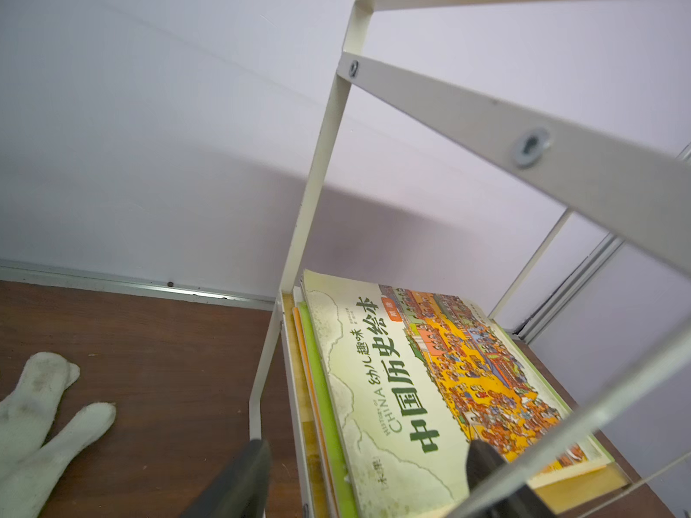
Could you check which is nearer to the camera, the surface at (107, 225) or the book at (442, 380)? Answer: The book at (442, 380), by the look of it.
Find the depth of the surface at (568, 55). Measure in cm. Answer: About 41.1 cm.
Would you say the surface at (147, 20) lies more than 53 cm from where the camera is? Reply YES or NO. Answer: NO.
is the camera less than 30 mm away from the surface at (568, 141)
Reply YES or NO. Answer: NO.
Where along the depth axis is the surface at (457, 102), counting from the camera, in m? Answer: Roughly 0.082 m.
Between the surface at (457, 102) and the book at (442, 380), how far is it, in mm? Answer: Approximately 195 mm.
